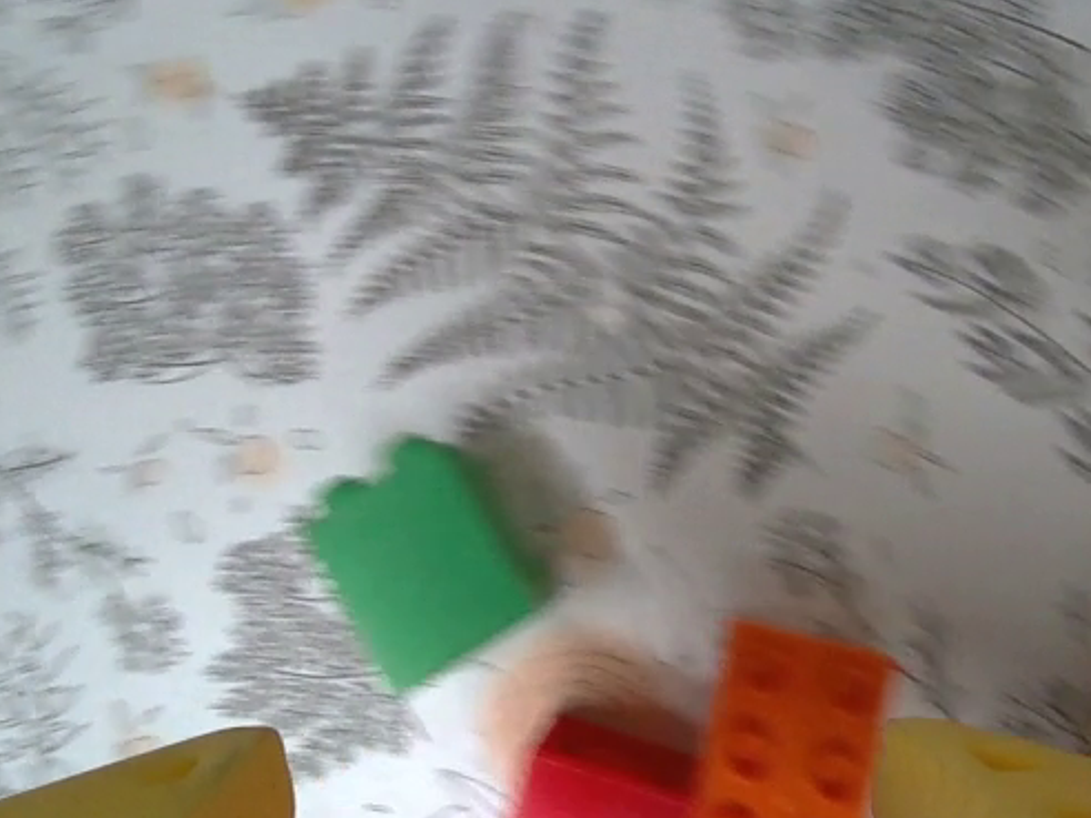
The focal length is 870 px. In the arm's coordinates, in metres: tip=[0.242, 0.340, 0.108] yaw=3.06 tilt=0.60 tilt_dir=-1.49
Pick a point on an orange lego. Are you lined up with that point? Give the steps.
Orange lego: at (792, 757)
Where the gripper would land, going straight down: (629, 667)
Gap right in the image ≈ 0.030 m
Gap up in the image ≈ -0.015 m
Image right, in the arm's axes = (cos(yaw), sin(yaw)) = (cos(3.06), sin(3.06)) = (-0.997, 0.082)
Image up, in the arm's axes = (-sin(yaw), cos(yaw)) = (-0.082, -0.997)
Move = gap right * image right + gap up * image up = 0.030 * (-0.997, 0.082) + (-0.015) * (-0.082, -0.997) = (-0.029, 0.017) m
Goal = tip + move = (0.242, 0.340) + (-0.029, 0.017) = (0.213, 0.357) m
Distance to move = sqrt((-0.029)^2 + 0.017^2) = 0.034 m
Lined up (within 0.02 m)? 0.034 >= 0.02, so no
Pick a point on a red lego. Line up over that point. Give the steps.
Red lego: at (593, 814)
Where the gripper would land, going straight down: (629, 667)
Gap right in the image ≈ -0.006 m
Gap up in the image ≈ -0.023 m
Image right, in the arm's axes = (cos(yaw), sin(yaw)) = (cos(3.06), sin(3.06)) = (-0.997, 0.082)
Image up, in the arm's axes = (-sin(yaw), cos(yaw)) = (-0.082, -0.997)
Move = gap right * image right + gap up * image up = -0.006 * (-0.997, 0.082) + (-0.023) * (-0.082, -0.997) = (0.008, 0.022) m
Goal = tip + move = (0.242, 0.340) + (0.008, 0.022) = (0.250, 0.362) m
Distance to move = sqrt(0.008^2 + 0.022^2) = 0.023 m
Lined up before the move (within 0.02 m)? 0.023 >= 0.02, so no
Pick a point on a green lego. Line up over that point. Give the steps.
Green lego: at (424, 561)
Where the gripper would land, going straight down: (629, 667)
Gap right in the image ≈ -0.036 m
Gap up in the image ≈ 0.023 m
Image right, in the arm's axes = (cos(yaw), sin(yaw)) = (cos(3.06), sin(3.06)) = (-0.997, 0.082)
Image up, in the arm's axes = (-sin(yaw), cos(yaw)) = (-0.082, -0.997)
Move = gap right * image right + gap up * image up = -0.036 * (-0.997, 0.082) + 0.023 * (-0.082, -0.997) = (0.034, -0.026) m
Goal = tip + move = (0.242, 0.340) + (0.034, -0.026) = (0.276, 0.314) m
Distance to move = sqrt(0.034^2 + (-0.026)^2) = 0.043 m
Lined up before the move (within 0.02 m)? 0.043 >= 0.02, so no
